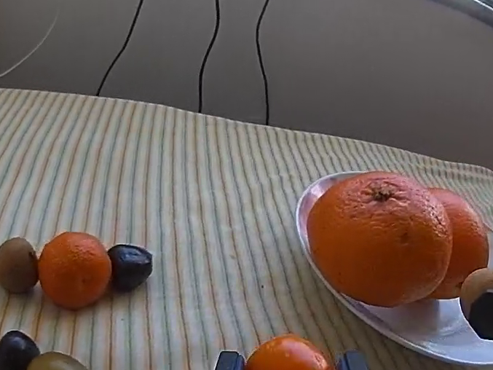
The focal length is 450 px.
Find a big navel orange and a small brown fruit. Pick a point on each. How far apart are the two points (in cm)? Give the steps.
Big navel orange: at (379, 230), depth: about 19.8 cm
Small brown fruit: at (14, 263), depth: about 18.7 cm
Offset in the image plane: about 17.4 cm
Depth offset = 19.8 - 18.7 = 1.1 cm
Total distance = sqrt(offset in the image plane^2 + depth offset^2) = sqrt(17.4^2 + 1.1^2) = 17.4 cm
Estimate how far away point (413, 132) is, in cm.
64.6
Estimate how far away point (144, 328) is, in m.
0.21
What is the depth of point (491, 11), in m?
0.53
